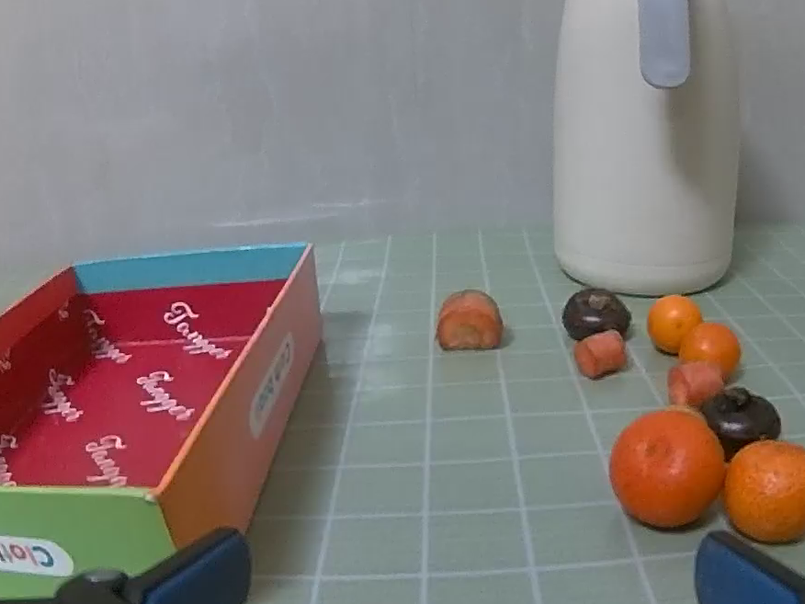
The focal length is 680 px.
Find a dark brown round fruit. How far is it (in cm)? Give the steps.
Location: (594, 311)
Edge pixels: (561, 316), (628, 310)
Apparent size = sqrt((628 - 561)**2 + (316 - 310)**2) = 67 px
Actual size ~ 3.8 cm
Depth = focal length * actual size / apparent size = 680 * 3.8 / 67 = 38.6 cm
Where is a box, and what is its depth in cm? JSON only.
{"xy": [108, 423], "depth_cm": 31.1}
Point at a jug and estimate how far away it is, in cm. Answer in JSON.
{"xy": [644, 58], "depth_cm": 32.7}
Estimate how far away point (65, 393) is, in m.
0.34
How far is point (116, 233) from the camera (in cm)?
60.0
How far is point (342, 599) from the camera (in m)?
0.21
